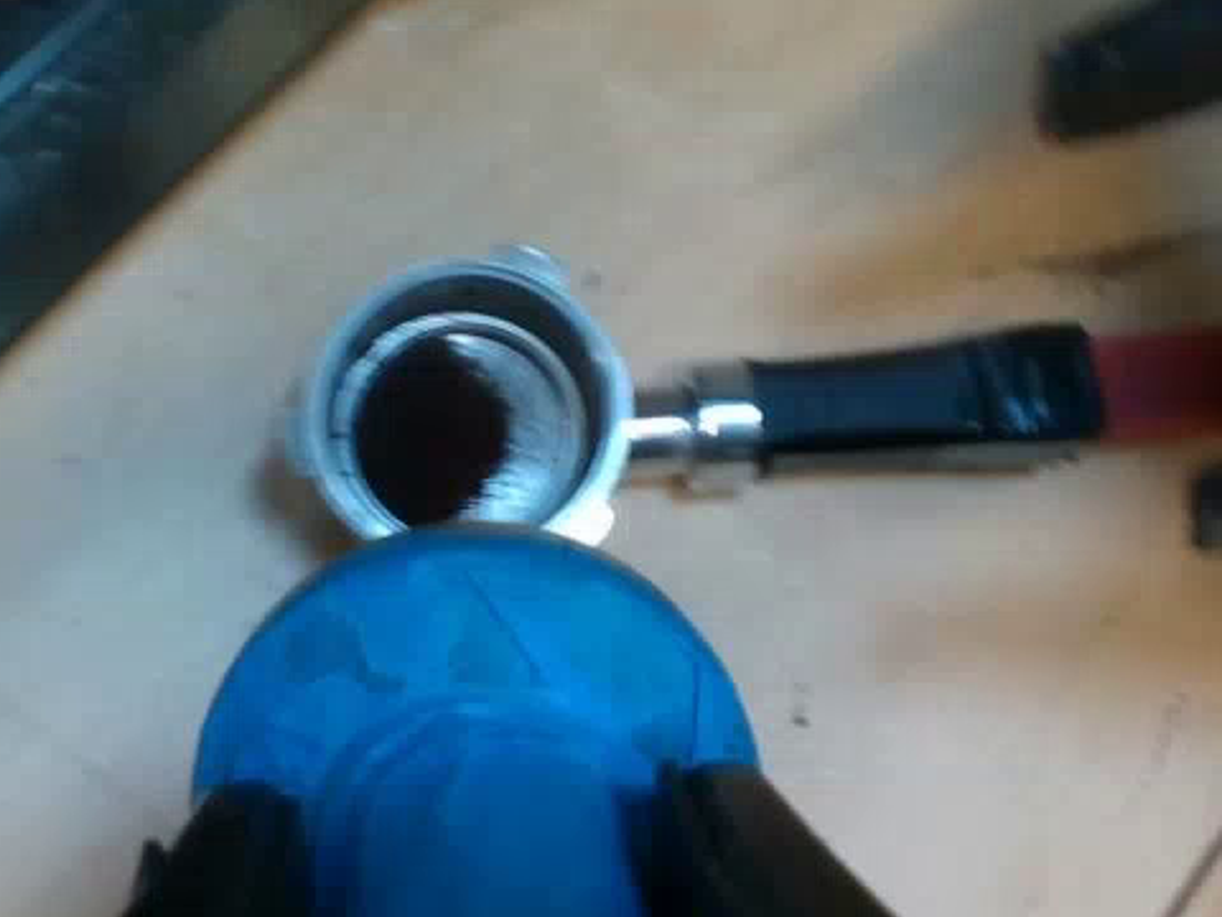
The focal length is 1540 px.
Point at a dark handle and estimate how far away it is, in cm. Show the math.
Location: (1022, 390)
Edges: (764, 422), (1095, 379)
Span in pixels = sqrt((1095 - 764)^2 + (422 - 379)^2) = 334 px
Physical span: about 6.7 cm
Depth = focal length * physical span / span in pixels = 1540 * 6.7 / 334 = 30.9 cm
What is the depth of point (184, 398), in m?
0.323
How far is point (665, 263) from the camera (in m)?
0.345
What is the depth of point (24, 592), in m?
0.307
